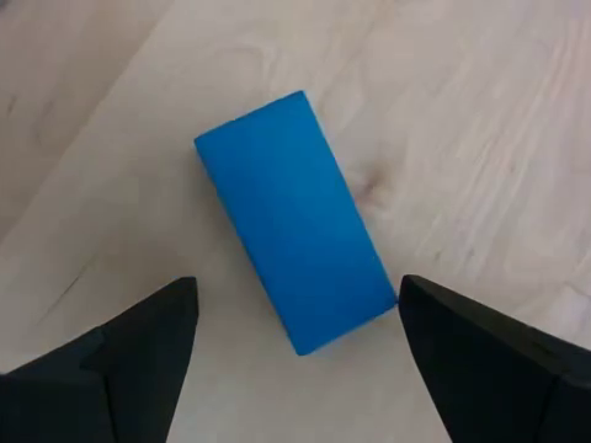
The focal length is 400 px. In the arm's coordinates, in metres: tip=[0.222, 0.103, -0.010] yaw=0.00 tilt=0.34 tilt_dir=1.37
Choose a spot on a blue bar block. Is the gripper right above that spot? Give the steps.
Blue bar block: pixel (292, 222)
Spot straight below the gripper: (295, 291)
Error right in the image ≈ -0.003 m
Error up in the image ≈ 0.019 m
Image right, in the arm's axes = (cos(yaw), sin(yaw)) = (cos(0.00), sin(0.00)) = (1.000, 0.000)
Image up, in the arm's axes = (-sin(yaw), cos(yaw)) = (0.000, 1.000)
Move = error right × image right + error up × image up = -0.003 × (1.000, 0.000) + 0.019 × (0.000, 1.000) = (-0.003, 0.019) m
New position = tip + move = (0.222, 0.103) + (-0.003, 0.019) = (0.219, 0.122) m
Length of the move = √((-0.003)² + 0.019²) = 0.019 m
Lined up (within 0.02 m)? 0.019 < 0.02, so yes
